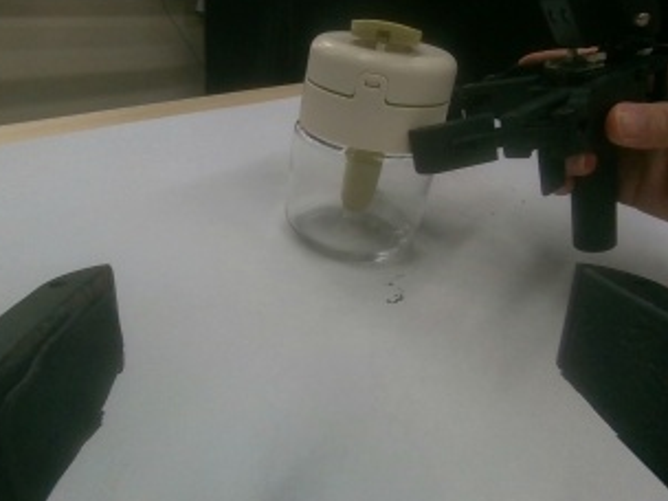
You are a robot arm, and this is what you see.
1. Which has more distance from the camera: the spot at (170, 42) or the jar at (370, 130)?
The spot at (170, 42)
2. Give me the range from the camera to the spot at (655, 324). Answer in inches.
3.0 in
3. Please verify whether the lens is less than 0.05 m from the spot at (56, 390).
No
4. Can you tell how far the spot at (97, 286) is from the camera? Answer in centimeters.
7.8 cm
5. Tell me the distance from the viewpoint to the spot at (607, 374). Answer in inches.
3.4 in
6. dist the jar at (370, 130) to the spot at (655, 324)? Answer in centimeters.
17.9 cm
